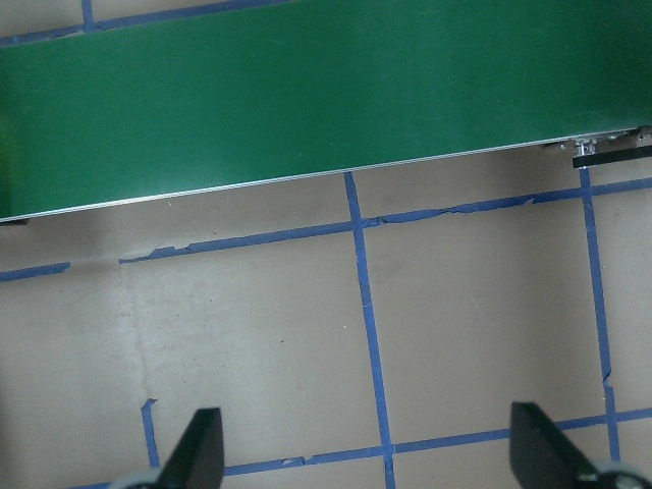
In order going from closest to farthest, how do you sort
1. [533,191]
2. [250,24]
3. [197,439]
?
1. [197,439]
2. [250,24]
3. [533,191]

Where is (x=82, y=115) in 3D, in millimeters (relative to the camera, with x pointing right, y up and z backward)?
(-220, 113, -416)

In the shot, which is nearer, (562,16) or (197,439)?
(197,439)

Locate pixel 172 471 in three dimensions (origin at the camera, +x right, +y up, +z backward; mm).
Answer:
(-37, -54, -111)

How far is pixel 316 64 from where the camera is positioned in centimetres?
41.3

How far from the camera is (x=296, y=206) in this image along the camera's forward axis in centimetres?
48.8

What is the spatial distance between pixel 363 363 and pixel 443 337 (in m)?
0.09

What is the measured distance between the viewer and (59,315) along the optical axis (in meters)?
0.49

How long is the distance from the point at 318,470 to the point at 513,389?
0.737 ft

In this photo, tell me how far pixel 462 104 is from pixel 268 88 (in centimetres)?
17.0

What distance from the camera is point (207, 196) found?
0.49m

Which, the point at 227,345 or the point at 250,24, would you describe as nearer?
the point at 250,24

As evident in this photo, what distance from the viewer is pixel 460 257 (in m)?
0.49

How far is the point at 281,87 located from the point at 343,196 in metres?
0.13

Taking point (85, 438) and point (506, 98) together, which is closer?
point (506, 98)

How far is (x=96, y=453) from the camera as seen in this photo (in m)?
0.50

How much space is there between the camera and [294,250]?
49.1 cm

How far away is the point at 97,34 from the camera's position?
41.4 centimetres

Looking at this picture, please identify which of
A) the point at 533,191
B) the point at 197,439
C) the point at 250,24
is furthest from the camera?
the point at 533,191

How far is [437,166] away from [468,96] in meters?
0.09

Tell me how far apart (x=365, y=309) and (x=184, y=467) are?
15.27 inches

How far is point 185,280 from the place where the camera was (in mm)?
493

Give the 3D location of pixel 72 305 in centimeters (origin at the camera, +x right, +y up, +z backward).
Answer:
(-27.0, -6.5, -49.4)
